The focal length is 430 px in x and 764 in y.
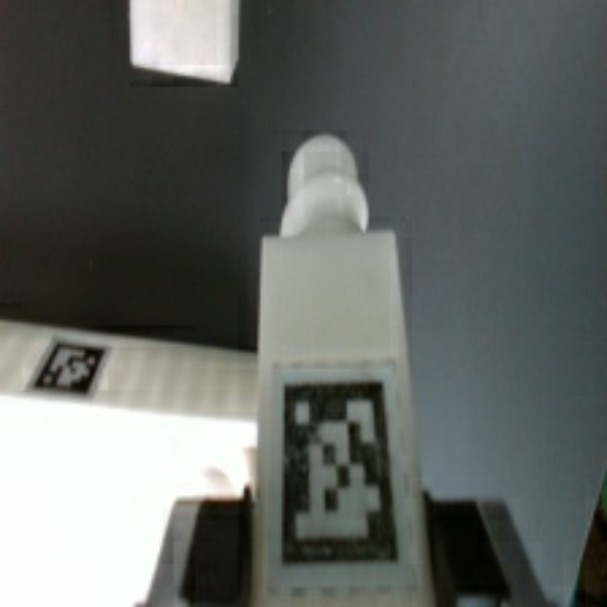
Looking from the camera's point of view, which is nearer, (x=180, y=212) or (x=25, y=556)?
(x=180, y=212)

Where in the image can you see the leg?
(337,353)

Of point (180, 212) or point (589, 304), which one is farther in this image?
point (589, 304)

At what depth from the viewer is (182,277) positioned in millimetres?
182

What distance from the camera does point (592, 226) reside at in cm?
19.1

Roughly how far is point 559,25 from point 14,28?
0.207 m

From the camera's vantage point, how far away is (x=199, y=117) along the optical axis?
0.549 ft

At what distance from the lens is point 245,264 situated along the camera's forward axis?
0.601ft

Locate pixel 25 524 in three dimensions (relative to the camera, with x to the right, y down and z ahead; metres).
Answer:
(-0.133, 0.060, 0.201)

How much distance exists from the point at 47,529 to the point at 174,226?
10.7cm

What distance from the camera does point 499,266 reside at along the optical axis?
0.193m

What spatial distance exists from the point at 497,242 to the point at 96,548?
0.204 metres

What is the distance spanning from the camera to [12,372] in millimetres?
163

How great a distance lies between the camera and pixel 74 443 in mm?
193

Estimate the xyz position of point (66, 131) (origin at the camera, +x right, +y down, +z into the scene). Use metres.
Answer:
(-0.093, -0.036, 0.165)

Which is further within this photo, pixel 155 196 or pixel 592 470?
pixel 592 470

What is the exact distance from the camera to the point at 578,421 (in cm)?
21.5

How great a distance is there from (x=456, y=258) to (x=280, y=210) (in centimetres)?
7.9
